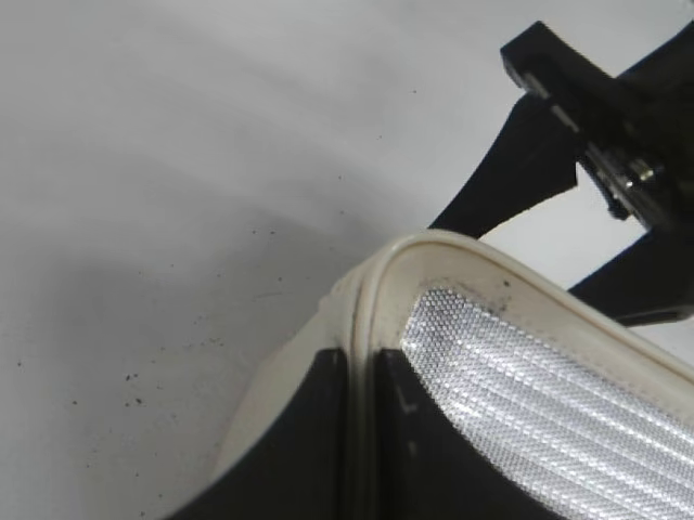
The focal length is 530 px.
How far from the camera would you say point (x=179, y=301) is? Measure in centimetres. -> 22.3 centimetres
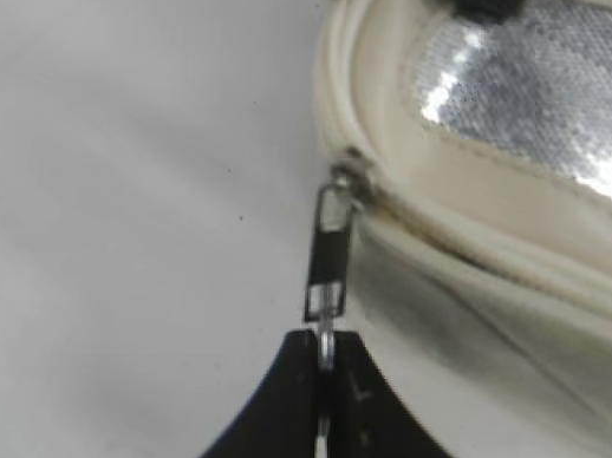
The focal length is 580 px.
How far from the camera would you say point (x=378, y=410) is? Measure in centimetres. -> 8.7 centimetres
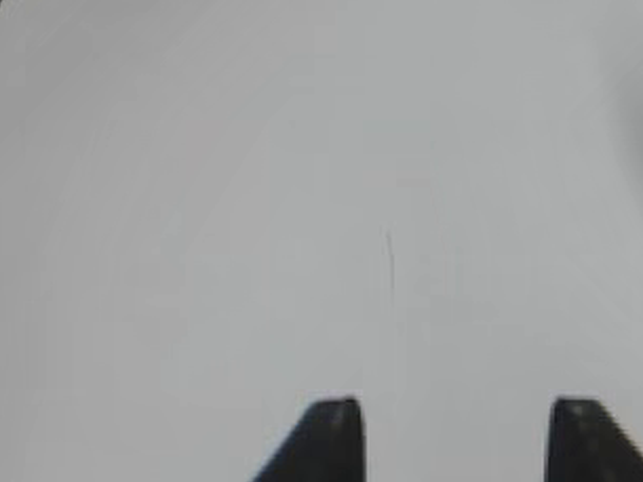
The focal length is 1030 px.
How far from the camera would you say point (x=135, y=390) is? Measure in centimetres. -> 44.6 centimetres
